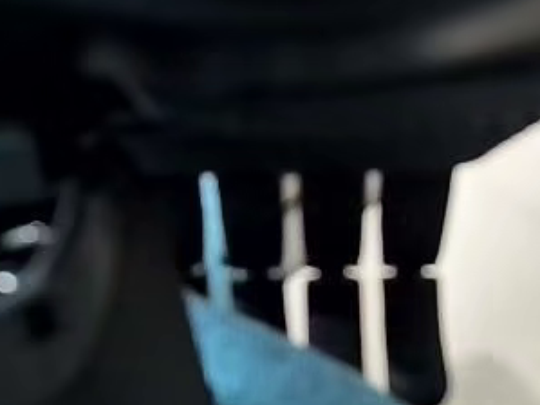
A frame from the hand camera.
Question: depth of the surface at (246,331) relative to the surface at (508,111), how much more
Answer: 5.3 cm

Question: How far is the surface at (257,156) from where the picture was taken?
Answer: 7.2 cm

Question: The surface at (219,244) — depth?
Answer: 13.4 cm

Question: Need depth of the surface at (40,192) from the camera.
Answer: 6.3 cm

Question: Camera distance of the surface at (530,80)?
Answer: 5.9 cm

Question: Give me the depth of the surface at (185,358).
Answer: 7.6 cm

